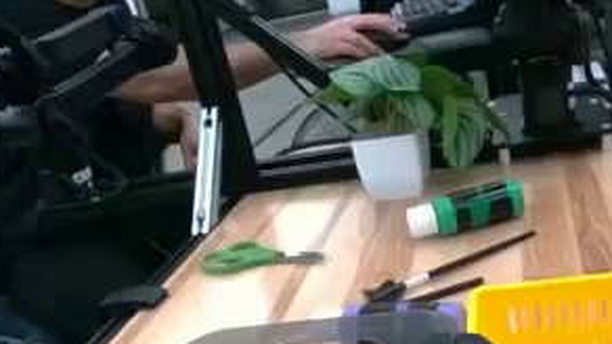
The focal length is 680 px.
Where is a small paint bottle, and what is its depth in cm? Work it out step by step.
Pixel: (470, 208)
Opposite edges: (410, 224), (523, 195)
Size in pixels = √((523 − 410)² + (224 − 195)²) = 117 px
Real size ≈ 10.1 cm
Distance = focal length × real size / size in pixels = 680 × 10.1 / 117 = 58.7 cm
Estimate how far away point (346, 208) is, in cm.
70.1
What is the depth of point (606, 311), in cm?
36.7
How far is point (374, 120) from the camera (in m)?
0.672
